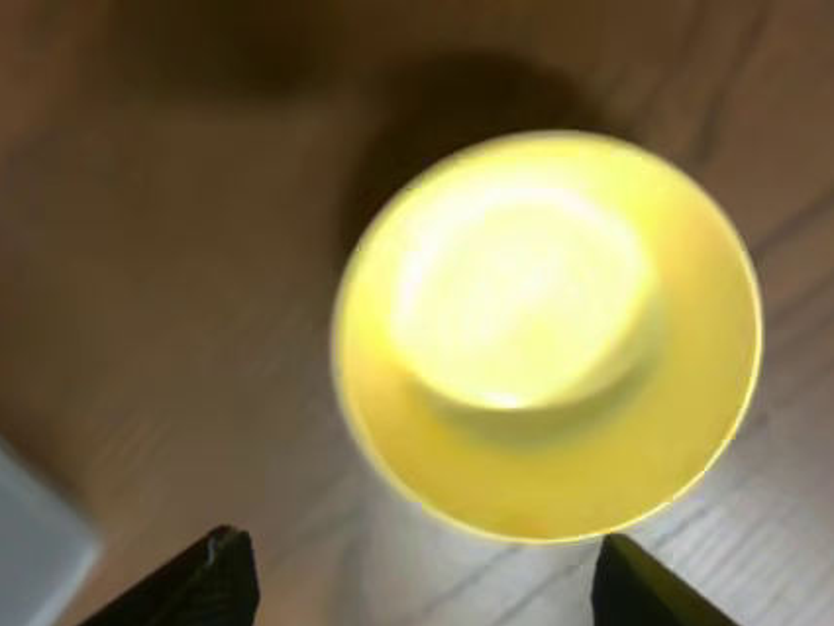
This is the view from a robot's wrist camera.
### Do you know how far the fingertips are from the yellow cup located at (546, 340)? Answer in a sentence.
The gap between the jaw tips and the yellow cup located at (546, 340) is about 5 in.

